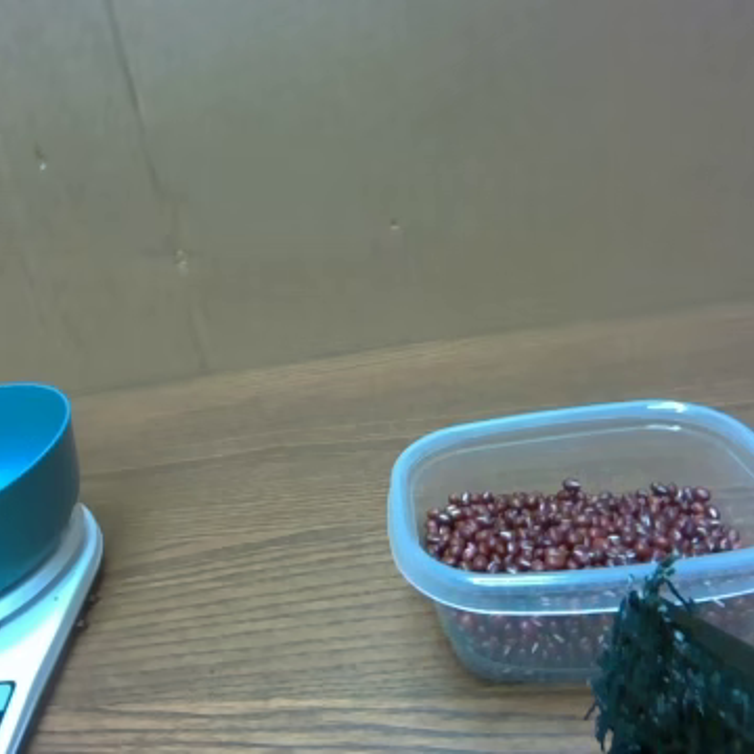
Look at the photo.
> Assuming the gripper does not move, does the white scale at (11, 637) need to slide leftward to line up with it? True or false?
False
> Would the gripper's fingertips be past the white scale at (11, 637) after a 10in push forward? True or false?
True
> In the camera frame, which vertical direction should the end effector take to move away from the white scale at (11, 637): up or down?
up
